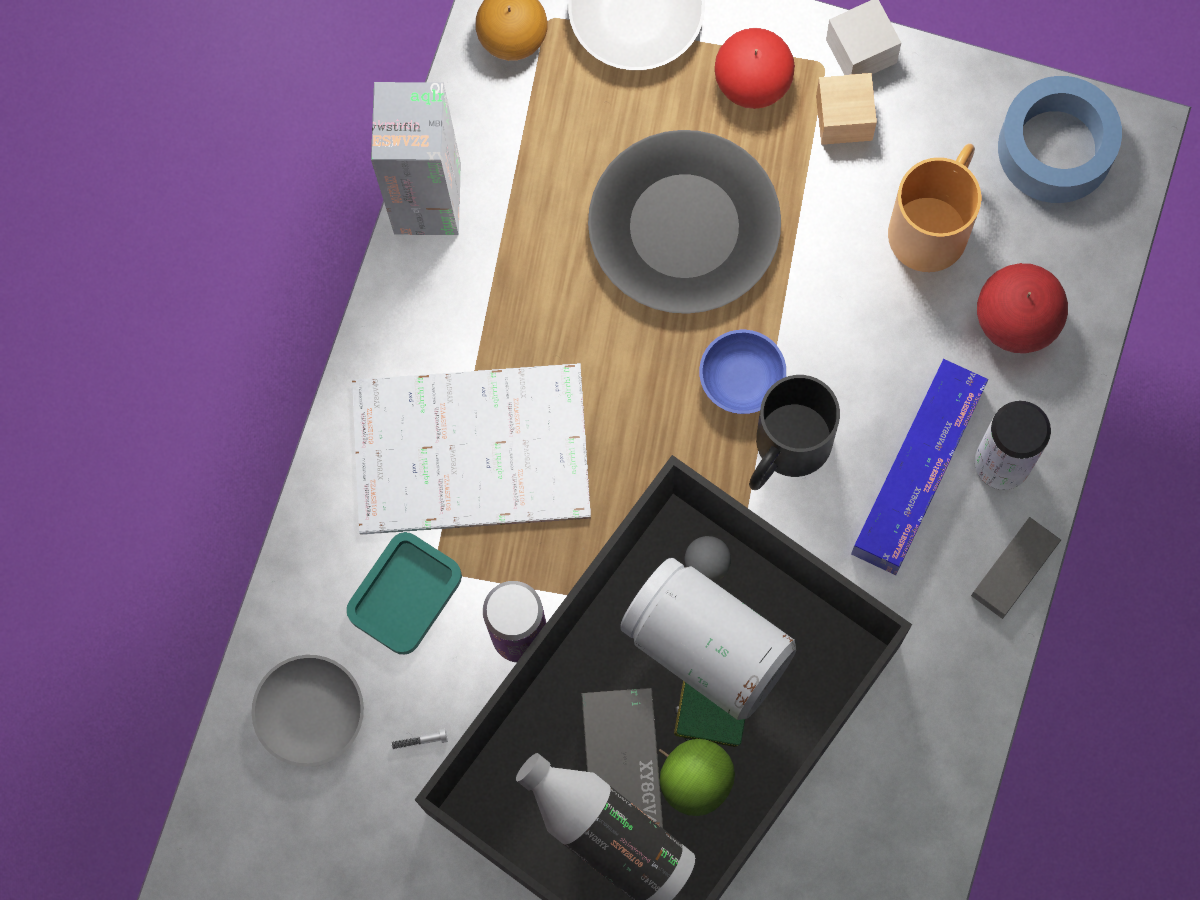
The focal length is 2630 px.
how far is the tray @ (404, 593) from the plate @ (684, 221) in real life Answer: Best guess: 1.5 ft.
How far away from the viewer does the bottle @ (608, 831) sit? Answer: Close to 7.4 ft.
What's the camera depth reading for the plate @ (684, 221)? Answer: It's about 8.3 ft away.
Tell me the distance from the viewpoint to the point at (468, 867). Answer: It's about 7.8 ft away.
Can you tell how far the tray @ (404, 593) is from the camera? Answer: Estimated at 8.0 ft.
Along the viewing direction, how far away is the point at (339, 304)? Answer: Its depth is about 10.6 ft.
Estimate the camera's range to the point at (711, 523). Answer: The point at (711, 523) sits about 8.0 ft away.
